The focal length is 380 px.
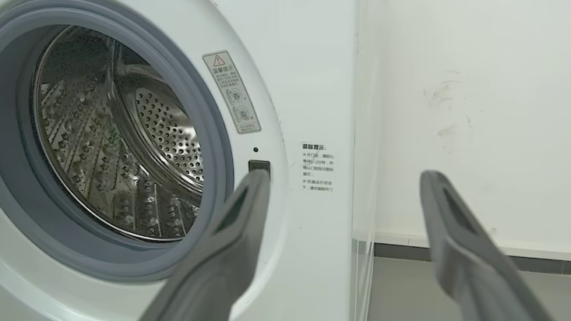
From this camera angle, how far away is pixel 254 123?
39.3cm

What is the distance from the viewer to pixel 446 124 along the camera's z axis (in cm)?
93.7

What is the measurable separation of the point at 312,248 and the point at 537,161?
2.561 feet

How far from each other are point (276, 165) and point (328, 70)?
0.378ft

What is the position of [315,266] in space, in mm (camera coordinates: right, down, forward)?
(32, 113, 406)

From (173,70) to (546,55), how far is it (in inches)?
33.00

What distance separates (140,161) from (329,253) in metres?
0.646

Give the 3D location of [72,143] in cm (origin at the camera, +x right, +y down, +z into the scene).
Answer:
(-40.4, -3.2, 78.6)

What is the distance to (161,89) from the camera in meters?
0.856

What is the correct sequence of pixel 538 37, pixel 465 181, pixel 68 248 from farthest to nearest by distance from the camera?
pixel 465 181 → pixel 538 37 → pixel 68 248

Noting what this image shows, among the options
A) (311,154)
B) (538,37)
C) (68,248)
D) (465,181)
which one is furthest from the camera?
(465,181)

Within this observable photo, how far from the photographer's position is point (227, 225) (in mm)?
96

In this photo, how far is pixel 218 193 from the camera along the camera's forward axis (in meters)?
0.429

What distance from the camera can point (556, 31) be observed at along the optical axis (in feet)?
2.594

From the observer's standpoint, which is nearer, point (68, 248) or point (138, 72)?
point (68, 248)

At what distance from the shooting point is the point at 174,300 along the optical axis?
7.5 centimetres

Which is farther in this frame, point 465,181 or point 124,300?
point 465,181

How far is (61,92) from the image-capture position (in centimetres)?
77.4

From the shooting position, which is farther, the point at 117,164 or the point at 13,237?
the point at 117,164

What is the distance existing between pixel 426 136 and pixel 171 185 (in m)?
0.635

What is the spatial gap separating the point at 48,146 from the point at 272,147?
15.83 inches

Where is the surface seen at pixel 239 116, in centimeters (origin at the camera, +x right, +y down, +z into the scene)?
(-4.6, -4.4, 39.5)

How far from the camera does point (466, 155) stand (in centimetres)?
94.3
